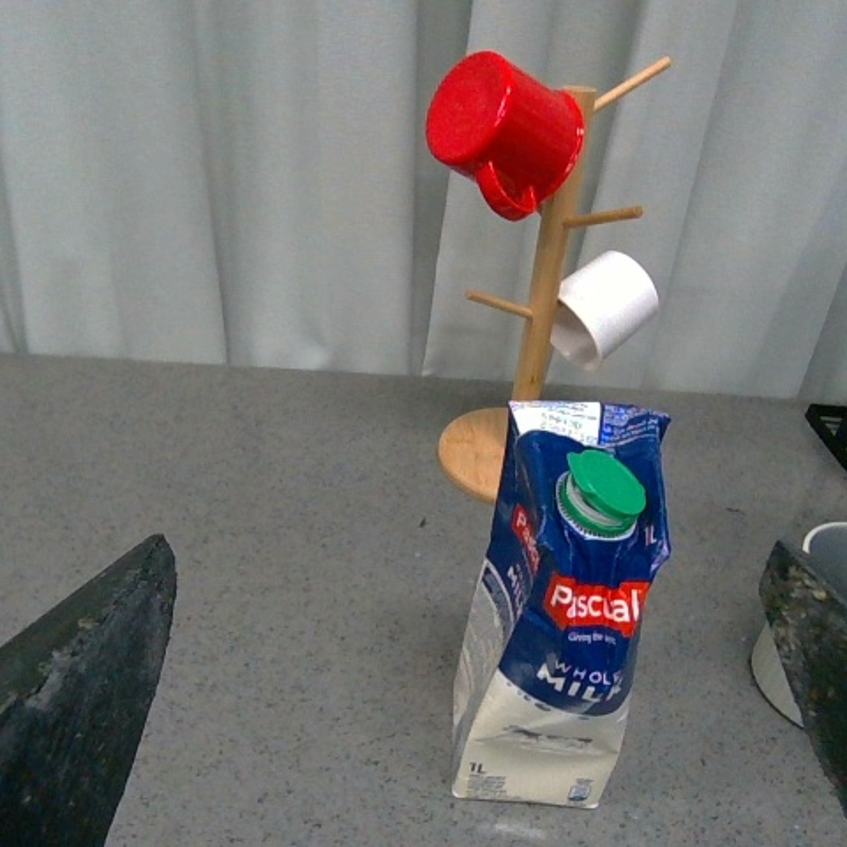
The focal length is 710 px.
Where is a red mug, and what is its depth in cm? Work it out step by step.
Position in the image: (500, 126)
Opposite edges: (445, 75), (564, 180)
Apparent size = sqrt((564 - 445)**2 + (180 - 75)**2) = 159 px
True size ~ 9.4 cm
Depth = focal length * true size / apparent size = 710 * 9.4 / 159 = 42.0 cm
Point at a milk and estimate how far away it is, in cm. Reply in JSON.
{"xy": [569, 618], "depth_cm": 25.4}
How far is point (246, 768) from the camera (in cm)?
36.1
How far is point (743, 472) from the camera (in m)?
0.609
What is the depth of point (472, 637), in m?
0.373
